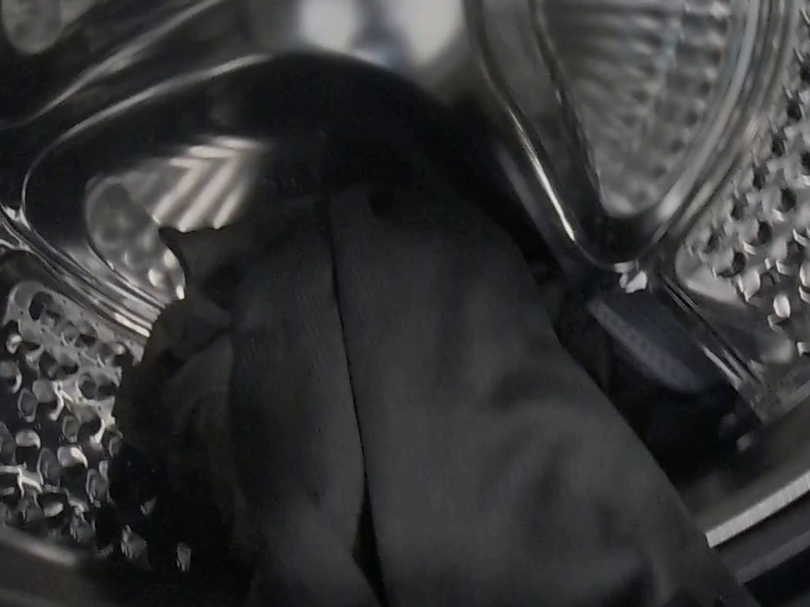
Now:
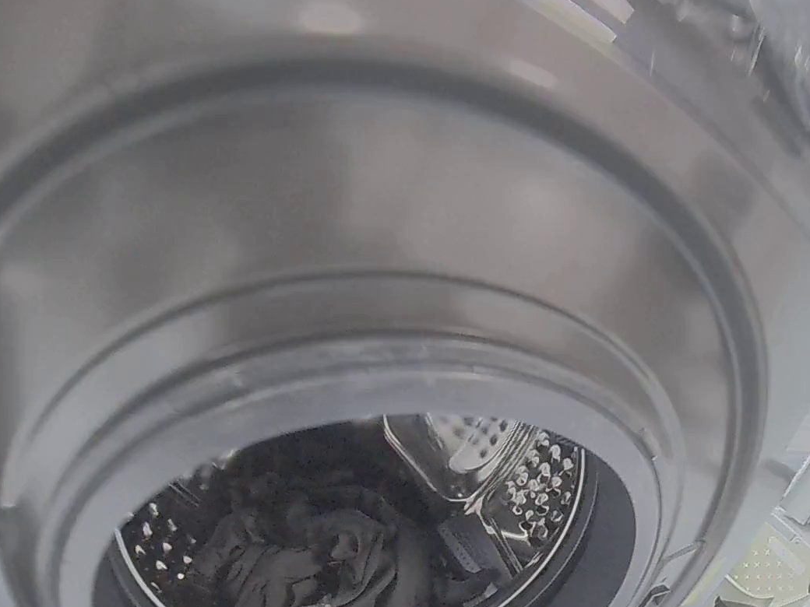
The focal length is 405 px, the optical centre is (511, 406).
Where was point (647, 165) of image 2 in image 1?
out of view
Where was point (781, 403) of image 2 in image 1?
out of view
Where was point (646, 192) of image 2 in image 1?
out of view
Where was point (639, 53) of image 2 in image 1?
out of view
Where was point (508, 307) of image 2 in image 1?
out of view
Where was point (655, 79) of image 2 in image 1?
out of view
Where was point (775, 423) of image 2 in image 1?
out of view
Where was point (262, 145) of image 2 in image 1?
out of view
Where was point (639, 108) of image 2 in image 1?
out of view
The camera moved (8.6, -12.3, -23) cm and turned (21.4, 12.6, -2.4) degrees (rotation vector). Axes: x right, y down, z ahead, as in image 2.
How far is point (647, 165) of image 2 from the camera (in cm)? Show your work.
Same point in image 1: out of view, so can't triangulate
Depth by eye ≈ 10.1 cm
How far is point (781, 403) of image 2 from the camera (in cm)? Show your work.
Same point in image 1: out of view, so can't triangulate
Depth by eye ≈ 20.3 cm
